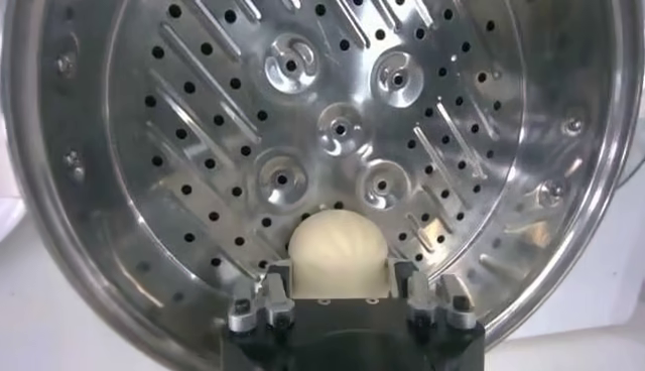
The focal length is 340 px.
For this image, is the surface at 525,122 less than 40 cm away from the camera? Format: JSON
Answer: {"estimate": true}
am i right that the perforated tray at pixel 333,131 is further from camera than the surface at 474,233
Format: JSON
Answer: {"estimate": false}
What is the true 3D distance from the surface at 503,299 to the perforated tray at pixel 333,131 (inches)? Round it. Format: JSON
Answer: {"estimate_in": 6}
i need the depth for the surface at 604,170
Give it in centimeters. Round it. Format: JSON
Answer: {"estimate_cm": 19}
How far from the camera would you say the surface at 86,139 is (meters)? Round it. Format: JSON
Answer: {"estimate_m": 0.17}
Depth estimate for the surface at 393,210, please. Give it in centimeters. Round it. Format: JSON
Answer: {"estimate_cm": 24}
